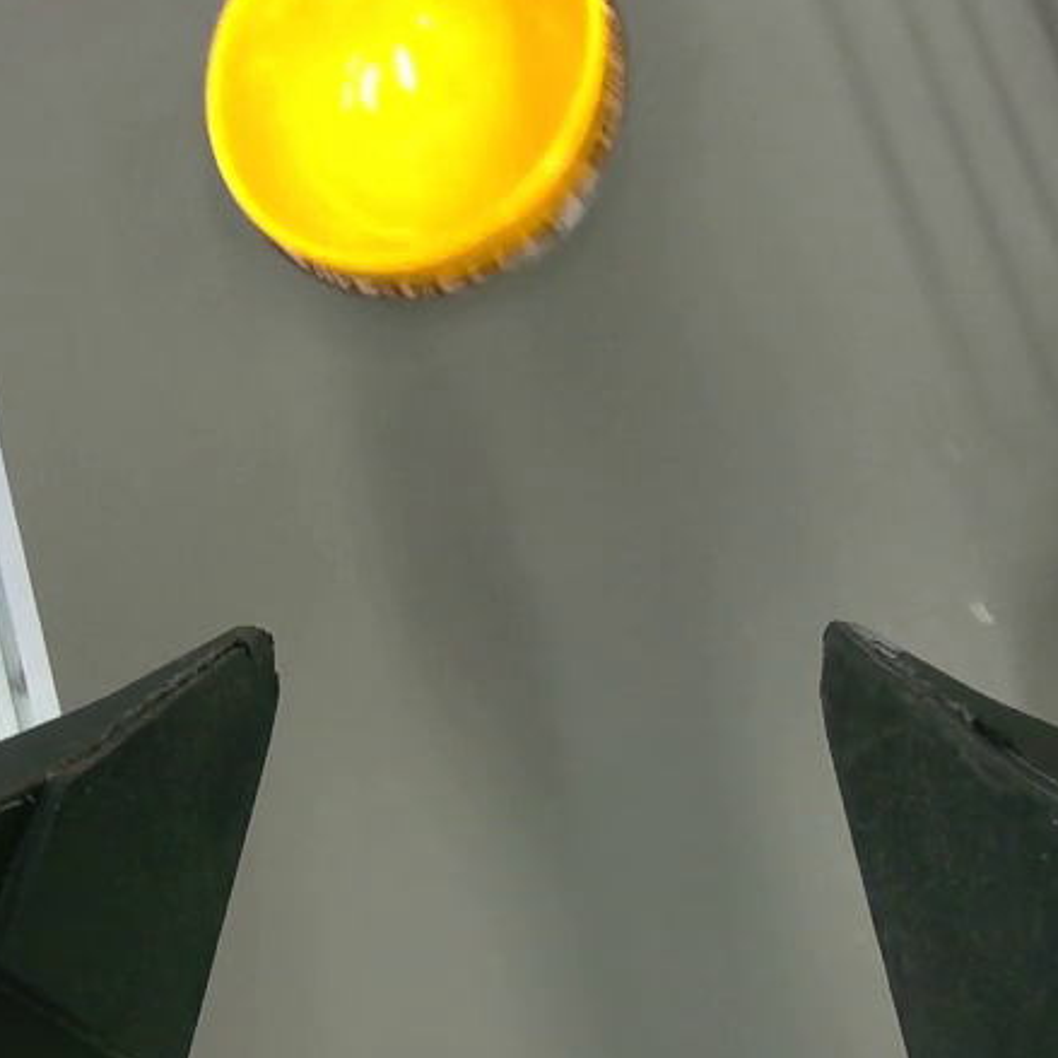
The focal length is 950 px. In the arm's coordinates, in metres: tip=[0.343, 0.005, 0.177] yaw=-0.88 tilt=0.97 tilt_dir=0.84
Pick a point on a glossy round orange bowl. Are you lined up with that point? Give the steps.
Glossy round orange bowl: pixel (415, 102)
Spot straight below the gripper: (655, 628)
Gap right in the picture ≈ -0.066 m
Gap up in the picture ≈ 0.159 m
Picture right, in the arm's axes = (cos(yaw), sin(yaw)) = (cos(-0.88), sin(-0.88)) = (0.637, -0.771)
Picture up, in the arm's axes = (-sin(yaw), cos(yaw)) = (0.771, 0.637)
Move = gap right × picture right + gap up × picture up = -0.066 × (0.637, -0.771) + 0.159 × (0.771, 0.637) = (0.081, 0.152) m
Target = tip + move = (0.343, 0.005) + (0.081, 0.152) = (0.424, 0.157) m
Length of the move = √(0.081² + 0.152²) = 0.172 m
Lined up (within 0.02 m)? 0.172 ≥ 0.02, so no
